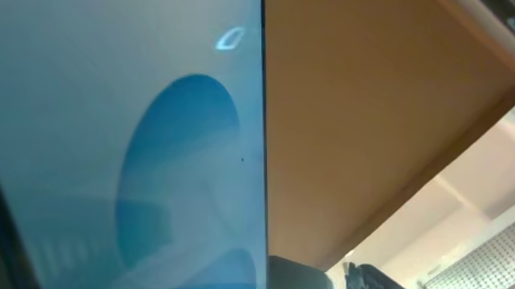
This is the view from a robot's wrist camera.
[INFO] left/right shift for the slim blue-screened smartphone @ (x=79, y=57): 2.7 centimetres to the left.
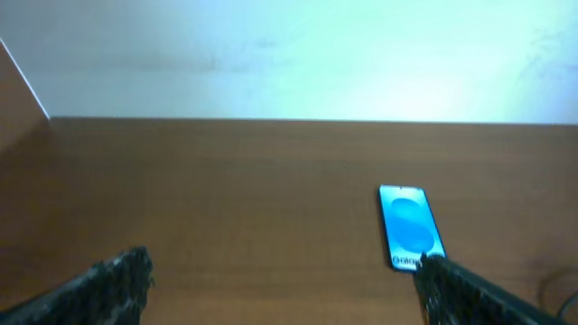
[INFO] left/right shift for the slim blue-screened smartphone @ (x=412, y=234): 17.4 centimetres to the right.
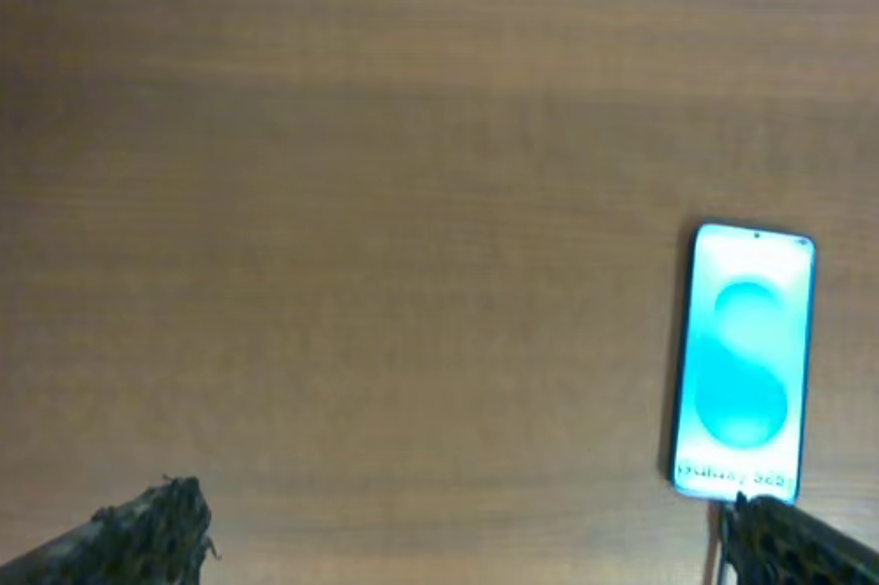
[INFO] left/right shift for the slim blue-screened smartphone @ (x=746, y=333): 16.0 centimetres to the right.
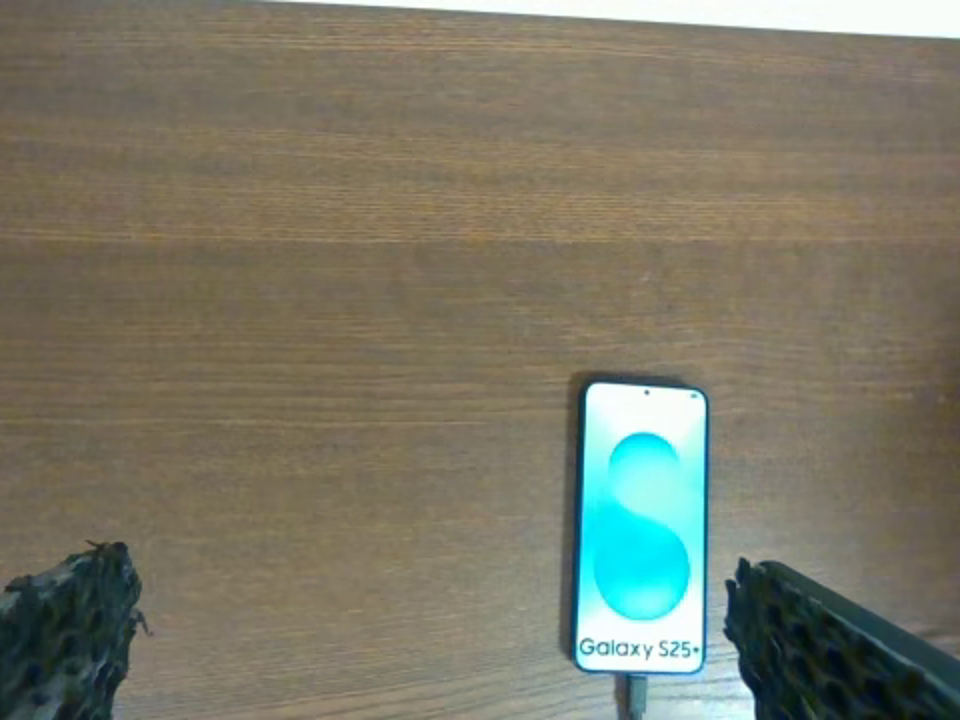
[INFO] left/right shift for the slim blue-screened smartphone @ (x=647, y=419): 11.5 centimetres to the right.
